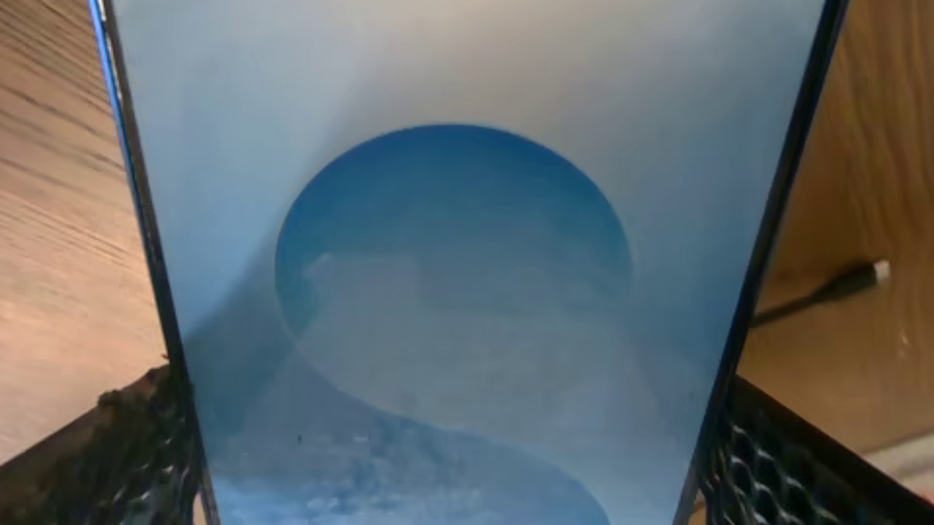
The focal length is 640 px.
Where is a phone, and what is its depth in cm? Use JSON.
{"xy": [465, 43], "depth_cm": 6.6}
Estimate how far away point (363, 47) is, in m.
0.067
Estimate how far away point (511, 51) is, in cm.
6.6
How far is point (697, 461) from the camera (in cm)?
9.1
